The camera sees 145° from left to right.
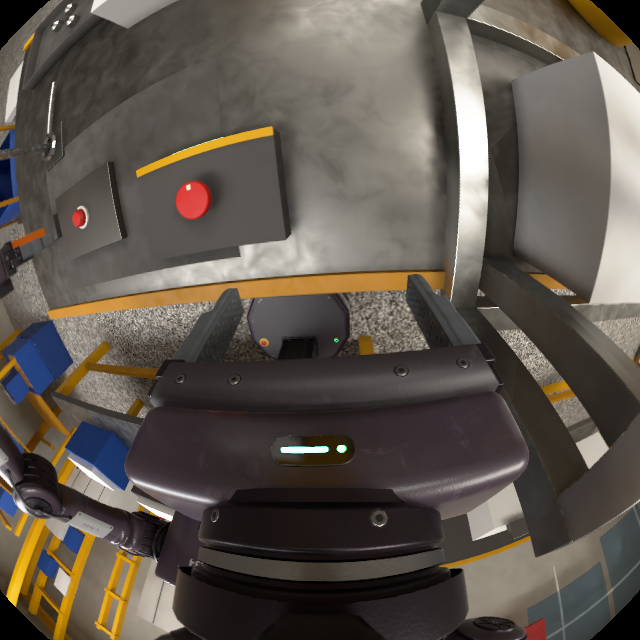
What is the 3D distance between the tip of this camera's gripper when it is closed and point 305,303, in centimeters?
99.7

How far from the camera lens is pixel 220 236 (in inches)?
14.68

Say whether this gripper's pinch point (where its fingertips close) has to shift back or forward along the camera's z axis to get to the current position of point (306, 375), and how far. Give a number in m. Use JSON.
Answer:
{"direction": "back", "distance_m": 0.090}

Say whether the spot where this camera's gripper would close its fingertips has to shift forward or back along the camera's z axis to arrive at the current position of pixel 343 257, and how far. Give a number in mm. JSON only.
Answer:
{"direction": "forward", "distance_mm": 268}

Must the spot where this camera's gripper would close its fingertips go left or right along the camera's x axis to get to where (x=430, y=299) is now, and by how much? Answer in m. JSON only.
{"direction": "right", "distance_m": 0.057}

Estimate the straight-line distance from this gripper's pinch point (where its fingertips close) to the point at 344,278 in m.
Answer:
0.281

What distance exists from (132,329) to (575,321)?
234.2 centimetres

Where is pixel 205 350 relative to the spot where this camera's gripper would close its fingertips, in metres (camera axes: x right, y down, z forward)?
(-0.057, 0.032, -0.051)

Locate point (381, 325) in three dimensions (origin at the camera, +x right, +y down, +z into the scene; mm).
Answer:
(370, 33, 1488)

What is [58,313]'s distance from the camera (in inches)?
21.04

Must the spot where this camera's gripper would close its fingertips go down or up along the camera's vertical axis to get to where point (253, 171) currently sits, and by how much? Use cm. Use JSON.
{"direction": "up", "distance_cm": 20.2}

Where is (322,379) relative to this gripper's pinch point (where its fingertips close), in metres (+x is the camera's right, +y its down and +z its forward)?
(-0.001, 0.034, -0.092)

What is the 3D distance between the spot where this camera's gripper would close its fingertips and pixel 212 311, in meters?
0.070

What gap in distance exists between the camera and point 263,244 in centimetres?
42.7

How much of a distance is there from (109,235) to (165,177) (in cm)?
22.6

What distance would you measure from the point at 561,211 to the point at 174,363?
479mm

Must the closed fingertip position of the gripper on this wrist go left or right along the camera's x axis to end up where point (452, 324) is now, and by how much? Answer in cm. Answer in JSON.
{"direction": "right", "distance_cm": 5.9}

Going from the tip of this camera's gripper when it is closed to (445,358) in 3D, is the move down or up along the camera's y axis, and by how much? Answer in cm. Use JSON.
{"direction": "down", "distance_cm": 2.9}

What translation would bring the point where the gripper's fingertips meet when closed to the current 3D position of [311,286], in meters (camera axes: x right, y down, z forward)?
(-0.017, -0.042, 0.284)

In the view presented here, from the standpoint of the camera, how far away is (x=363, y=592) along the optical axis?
0.071ft
